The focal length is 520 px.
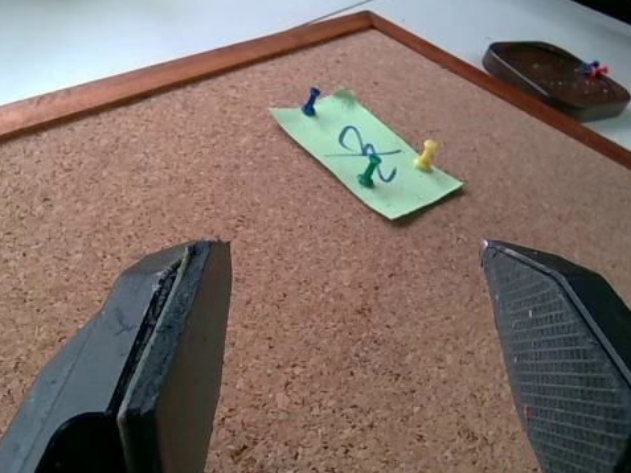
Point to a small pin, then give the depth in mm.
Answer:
(590, 68), 374 mm

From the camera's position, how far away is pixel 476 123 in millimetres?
291

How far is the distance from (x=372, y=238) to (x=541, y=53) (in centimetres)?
25.7

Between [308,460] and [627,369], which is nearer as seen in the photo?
[627,369]

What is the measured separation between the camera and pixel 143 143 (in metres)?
0.207

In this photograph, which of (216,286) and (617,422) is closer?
(617,422)

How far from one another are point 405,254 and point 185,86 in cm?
13.3

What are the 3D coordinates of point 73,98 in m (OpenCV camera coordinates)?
(-0.102, -0.058, 0.213)

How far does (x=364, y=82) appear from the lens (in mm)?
293

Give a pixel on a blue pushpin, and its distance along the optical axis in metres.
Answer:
(310, 103), 0.251 metres

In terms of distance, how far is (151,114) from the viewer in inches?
8.77

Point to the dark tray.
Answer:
[523,68]

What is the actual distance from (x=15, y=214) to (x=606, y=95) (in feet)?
1.172

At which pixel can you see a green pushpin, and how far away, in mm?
[369,173], 221 mm

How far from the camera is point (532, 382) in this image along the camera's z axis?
0.085 meters

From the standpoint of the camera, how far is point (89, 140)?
0.655ft

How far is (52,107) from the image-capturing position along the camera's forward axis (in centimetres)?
20.5

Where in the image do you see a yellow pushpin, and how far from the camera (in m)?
(426, 155), 0.240 m

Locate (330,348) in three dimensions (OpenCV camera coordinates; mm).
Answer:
(4, 34, 160)

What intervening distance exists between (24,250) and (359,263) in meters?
0.110

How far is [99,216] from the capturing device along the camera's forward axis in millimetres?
174

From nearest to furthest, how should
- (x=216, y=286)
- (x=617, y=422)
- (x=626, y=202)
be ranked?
1. (x=617, y=422)
2. (x=216, y=286)
3. (x=626, y=202)
